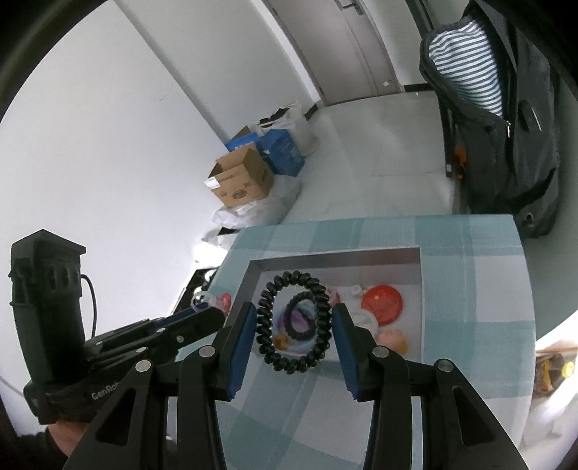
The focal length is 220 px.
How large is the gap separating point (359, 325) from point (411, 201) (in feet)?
2.58

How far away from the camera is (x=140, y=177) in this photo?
792 mm

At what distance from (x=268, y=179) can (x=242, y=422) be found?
105.6 centimetres

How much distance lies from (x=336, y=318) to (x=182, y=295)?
108.7cm

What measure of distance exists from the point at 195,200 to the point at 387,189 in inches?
36.77

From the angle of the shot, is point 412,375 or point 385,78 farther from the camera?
point 385,78

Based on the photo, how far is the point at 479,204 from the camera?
0.894 feet

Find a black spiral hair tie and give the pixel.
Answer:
(289, 278)

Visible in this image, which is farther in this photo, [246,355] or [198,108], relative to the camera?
[198,108]

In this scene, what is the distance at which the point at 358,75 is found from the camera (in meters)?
1.61

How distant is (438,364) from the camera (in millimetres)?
61

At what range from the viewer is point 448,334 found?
0.16 meters

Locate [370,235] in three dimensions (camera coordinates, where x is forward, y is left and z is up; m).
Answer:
(0.275, -0.096, 0.020)

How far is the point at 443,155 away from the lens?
2.862 feet

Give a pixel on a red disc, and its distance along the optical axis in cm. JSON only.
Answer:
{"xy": [381, 304], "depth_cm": 20.6}

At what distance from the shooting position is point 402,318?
0.626ft

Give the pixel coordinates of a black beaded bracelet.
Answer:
(302, 334)

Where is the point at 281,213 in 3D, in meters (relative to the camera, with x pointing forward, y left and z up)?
(1.081, 0.068, 0.180)

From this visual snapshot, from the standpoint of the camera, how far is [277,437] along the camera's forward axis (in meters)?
0.17
